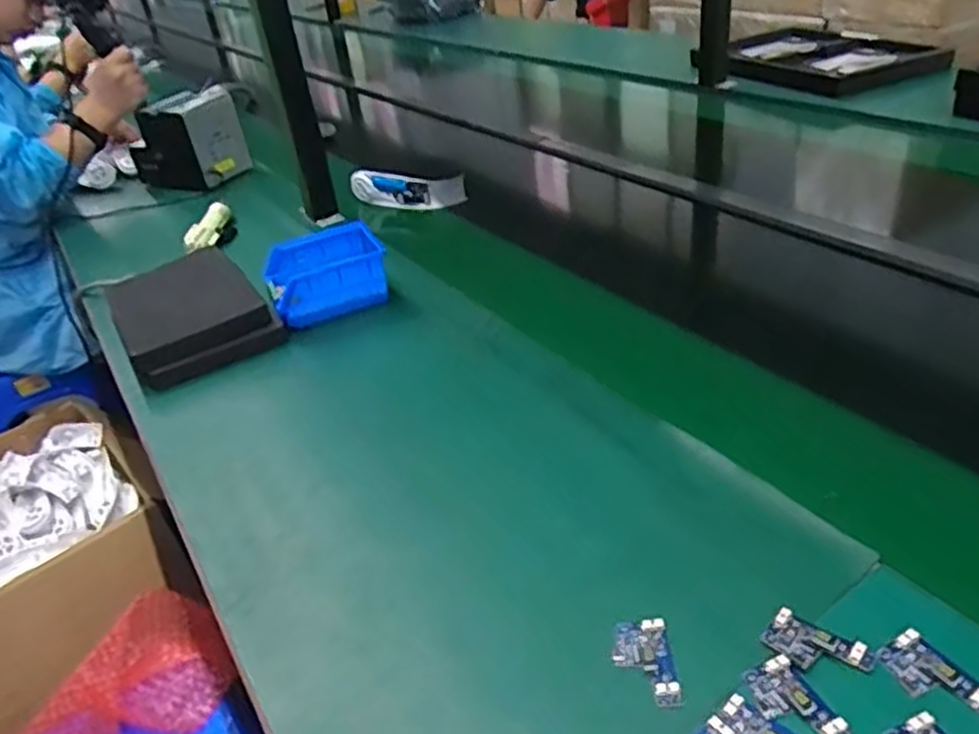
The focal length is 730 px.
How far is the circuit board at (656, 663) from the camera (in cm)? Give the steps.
Edges: (644, 618), (667, 708)
Real span ~ 5.8 cm
Apparent span = sqrt((667 - 644)**2 + (708 - 618)**2) = 93 px
Depth = focal length * real span / apparent span = 730 * 5.8 / 93 = 45.5 cm
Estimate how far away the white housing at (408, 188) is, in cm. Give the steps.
Edges: (350, 188), (466, 194)
Real span ~ 18.7 cm
Apparent span = sqrt((466 - 350)**2 + (194 - 188)**2) = 116 px
Depth = focal length * real span / apparent span = 730 * 18.7 / 116 = 117.7 cm
